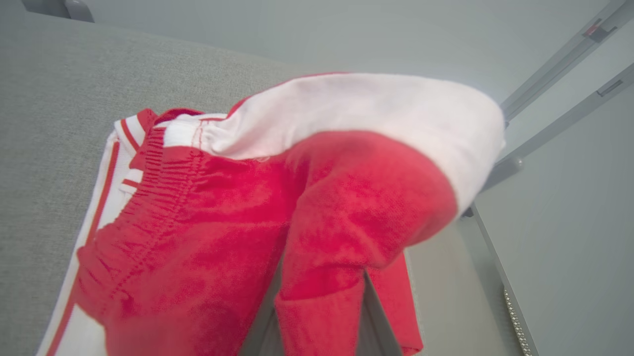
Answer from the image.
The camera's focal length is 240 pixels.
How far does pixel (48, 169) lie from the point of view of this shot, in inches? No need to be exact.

About 6 in

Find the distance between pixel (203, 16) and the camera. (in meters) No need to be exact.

About 0.45 m

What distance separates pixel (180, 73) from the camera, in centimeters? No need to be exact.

About 24 cm

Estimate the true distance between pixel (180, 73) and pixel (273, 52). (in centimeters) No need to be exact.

About 32 cm

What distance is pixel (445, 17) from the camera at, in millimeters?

About 423 mm

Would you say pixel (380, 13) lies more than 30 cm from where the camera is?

Yep

